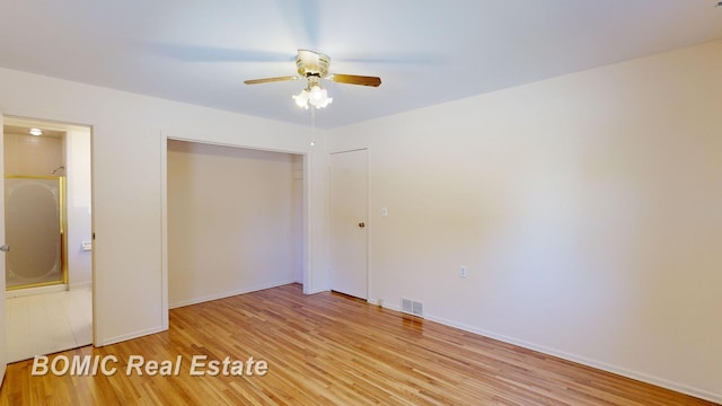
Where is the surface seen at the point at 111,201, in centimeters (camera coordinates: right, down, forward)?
(-230, -2, 305)

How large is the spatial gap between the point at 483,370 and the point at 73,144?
6.13 metres

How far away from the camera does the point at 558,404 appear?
2162mm

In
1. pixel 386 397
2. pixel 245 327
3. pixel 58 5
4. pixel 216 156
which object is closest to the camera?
pixel 58 5

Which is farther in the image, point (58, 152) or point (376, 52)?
point (58, 152)

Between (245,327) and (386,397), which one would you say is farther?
(245,327)

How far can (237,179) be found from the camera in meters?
4.70

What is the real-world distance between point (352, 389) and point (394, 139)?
2699mm

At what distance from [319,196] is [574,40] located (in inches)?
135

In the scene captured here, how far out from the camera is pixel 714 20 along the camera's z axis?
1.92m

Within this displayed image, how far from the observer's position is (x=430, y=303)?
3664 millimetres

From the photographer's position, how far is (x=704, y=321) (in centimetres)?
222

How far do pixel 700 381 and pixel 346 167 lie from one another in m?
3.82

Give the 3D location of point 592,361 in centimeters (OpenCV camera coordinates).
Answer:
(183, 125, 262)

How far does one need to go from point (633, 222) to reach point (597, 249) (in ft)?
1.02

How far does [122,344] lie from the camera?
10.00 ft

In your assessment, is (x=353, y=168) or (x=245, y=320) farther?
(x=353, y=168)

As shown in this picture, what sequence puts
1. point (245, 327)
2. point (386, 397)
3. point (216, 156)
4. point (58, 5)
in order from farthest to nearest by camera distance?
point (216, 156), point (245, 327), point (386, 397), point (58, 5)

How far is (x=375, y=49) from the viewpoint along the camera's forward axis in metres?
2.24

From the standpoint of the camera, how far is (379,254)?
164 inches

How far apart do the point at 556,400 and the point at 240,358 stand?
238cm

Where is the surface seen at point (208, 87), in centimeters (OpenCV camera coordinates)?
(-137, -104, 297)

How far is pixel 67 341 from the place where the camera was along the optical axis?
10.1 ft
